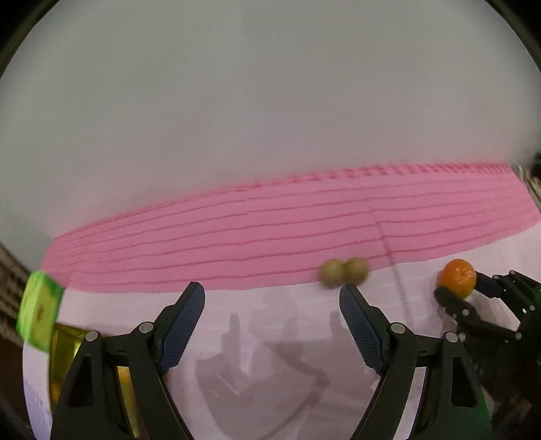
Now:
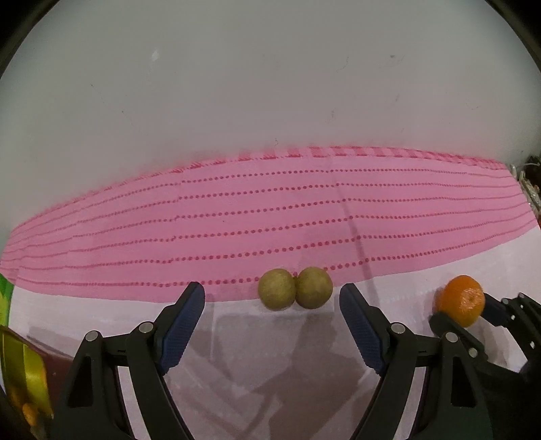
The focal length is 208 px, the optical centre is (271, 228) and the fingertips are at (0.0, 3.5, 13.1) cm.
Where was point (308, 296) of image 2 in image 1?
[354, 276]
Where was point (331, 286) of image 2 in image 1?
[367, 269]
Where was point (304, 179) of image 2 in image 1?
[340, 195]
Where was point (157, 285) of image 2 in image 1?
[236, 278]
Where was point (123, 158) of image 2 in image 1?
[190, 178]
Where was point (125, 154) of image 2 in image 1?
[192, 175]
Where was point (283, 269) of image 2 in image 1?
[335, 259]
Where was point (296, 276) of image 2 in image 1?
[344, 263]
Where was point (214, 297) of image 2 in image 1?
[285, 283]
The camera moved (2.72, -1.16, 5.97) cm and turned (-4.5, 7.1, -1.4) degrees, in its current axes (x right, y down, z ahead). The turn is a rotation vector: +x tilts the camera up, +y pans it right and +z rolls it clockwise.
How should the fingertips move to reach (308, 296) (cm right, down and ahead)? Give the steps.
Same point in image 1: (354, 276)
Lens distortion: small
Corrected for the turn = (354, 276) rotated by (4.5, -7.1, 1.4) degrees = (323, 259)
Parallax in y = 259 - 296 = -37 px
Pixels from centre = 259 - 228 = 31 px
Depth = (focal length * move down - pixels from centre * move ahead) / parallax = (208 * (-1.16) - 31 * 5.97) / (-37) = (-241.28 - 185.07) / (-37) = -426.35 / (-37) = 11.5 cm
Right of the camera ≈ 2.2 cm
Down from the camera ≈ 3.9 cm
Offset = (right, down, depth) - fingertips = (2.2, 3.9, 11.5) - (0.0, 3.5, 13.1) = (2.2, 0.4, -1.6) cm
Between the fingers? maybe
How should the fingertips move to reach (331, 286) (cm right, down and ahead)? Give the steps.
Same point in image 1: (367, 269)
Lens distortion: small
Corrected for the turn = (367, 269) rotated by (4.5, -7.1, 1.4) degrees = (336, 253)
Parallax in y = 253 - 286 = -33 px
Pixels from centre = 253 - 228 = 25 px
Depth = (focal length * move down - pixels from centre * move ahead) / parallax = (208 * (-1.16) - 25 * 5.97) / (-33) = (-241.28 - 149.25) / (-33) = -390.53 / (-33) = 11.8 cm
Right of the camera ≈ 3.6 cm
Down from the camera ≈ 3.4 cm
Offset = (right, down, depth) - fingertips = (3.6, 3.4, 11.8) - (0.0, 3.5, 13.1) = (3.6, -0.1, -1.3) cm
Between the fingers? maybe
